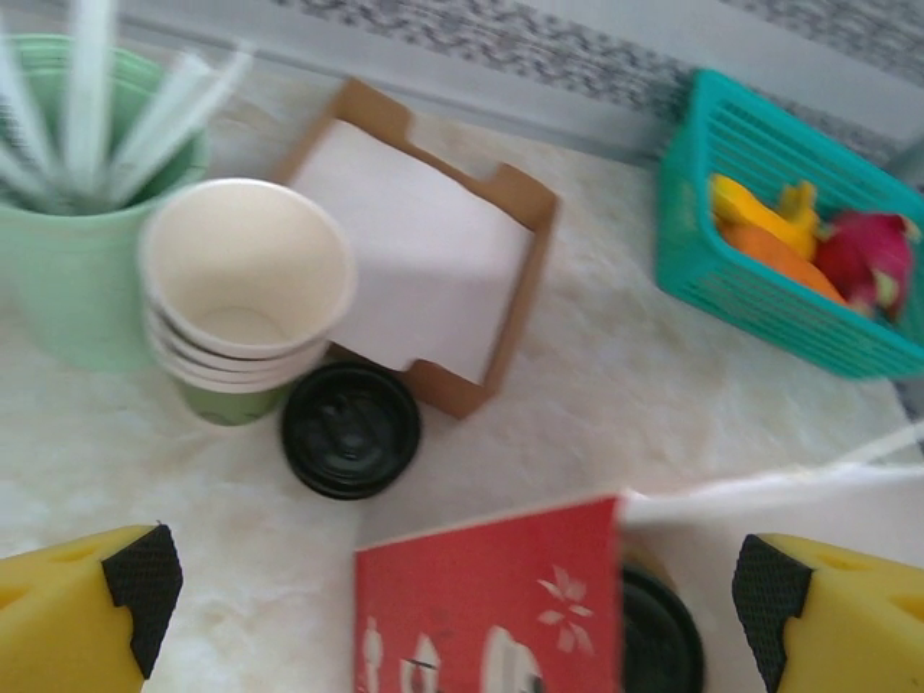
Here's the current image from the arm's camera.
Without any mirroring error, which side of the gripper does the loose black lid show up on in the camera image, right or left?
left
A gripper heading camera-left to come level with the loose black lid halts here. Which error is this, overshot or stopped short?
stopped short
